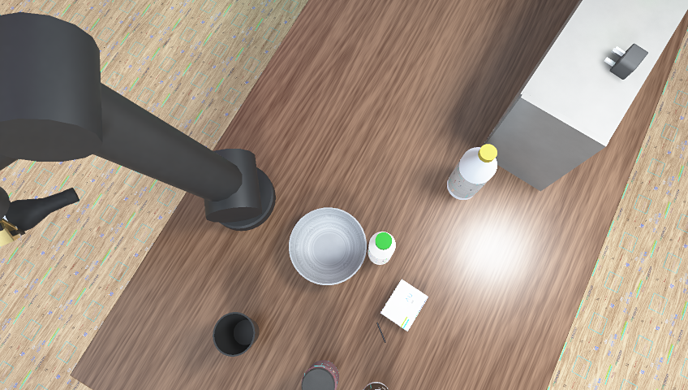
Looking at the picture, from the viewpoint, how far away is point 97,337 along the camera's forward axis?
0.918m

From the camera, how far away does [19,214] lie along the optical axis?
82.8cm

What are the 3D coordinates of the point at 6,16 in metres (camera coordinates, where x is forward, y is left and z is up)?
(0.445, 0.336, 0.178)

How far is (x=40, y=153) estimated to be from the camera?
0.490 metres

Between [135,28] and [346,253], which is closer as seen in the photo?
[346,253]

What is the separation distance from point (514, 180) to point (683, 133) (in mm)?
1109

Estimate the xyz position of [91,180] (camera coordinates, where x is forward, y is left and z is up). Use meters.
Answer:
(1.662, 0.942, 0.053)

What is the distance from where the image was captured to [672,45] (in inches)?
41.32

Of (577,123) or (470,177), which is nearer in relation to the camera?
(577,123)

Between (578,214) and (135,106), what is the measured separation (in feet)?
2.863

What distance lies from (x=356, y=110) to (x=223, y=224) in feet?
1.295

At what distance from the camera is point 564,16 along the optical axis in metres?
1.079

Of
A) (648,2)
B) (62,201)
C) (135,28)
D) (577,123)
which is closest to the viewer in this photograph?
(577,123)

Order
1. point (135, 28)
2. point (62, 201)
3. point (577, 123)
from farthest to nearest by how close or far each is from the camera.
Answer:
1. point (135, 28)
2. point (62, 201)
3. point (577, 123)

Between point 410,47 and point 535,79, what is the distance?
39.5 cm

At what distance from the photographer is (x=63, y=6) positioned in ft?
6.130

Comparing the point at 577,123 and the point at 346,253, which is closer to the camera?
the point at 577,123

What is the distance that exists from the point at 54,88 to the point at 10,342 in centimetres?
150.2

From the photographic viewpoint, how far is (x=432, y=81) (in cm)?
104.5

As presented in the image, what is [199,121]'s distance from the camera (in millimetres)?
1711

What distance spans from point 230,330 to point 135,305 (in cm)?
21.5

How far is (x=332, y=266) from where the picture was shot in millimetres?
936

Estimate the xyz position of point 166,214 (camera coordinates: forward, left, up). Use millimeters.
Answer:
(1619, 644, -69)
